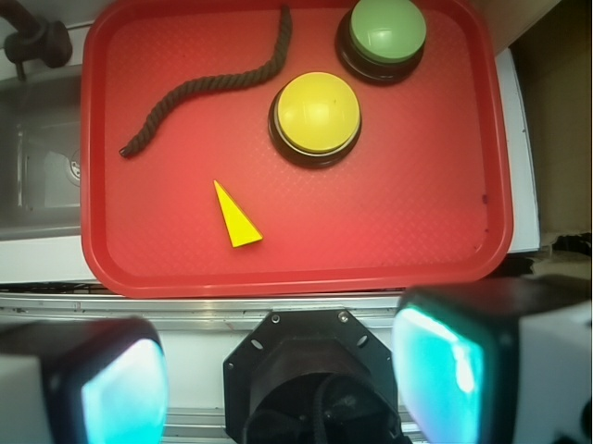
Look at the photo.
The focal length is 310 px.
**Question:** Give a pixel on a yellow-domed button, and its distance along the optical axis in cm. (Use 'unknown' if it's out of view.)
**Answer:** x=317, y=116, 27.7 cm

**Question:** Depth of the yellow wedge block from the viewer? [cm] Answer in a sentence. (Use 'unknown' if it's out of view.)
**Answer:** The estimated depth of the yellow wedge block from the camera is 29.6 cm.

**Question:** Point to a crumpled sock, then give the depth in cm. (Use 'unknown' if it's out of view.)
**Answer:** unknown

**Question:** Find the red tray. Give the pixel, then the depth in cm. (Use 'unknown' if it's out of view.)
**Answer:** x=390, y=240, 30.8 cm

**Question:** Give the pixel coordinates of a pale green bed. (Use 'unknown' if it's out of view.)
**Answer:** unknown

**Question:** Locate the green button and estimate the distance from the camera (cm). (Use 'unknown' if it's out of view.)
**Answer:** x=388, y=33, 28.2 cm

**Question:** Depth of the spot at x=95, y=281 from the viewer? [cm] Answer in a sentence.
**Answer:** From the lens, the spot at x=95, y=281 is about 30.6 cm away.

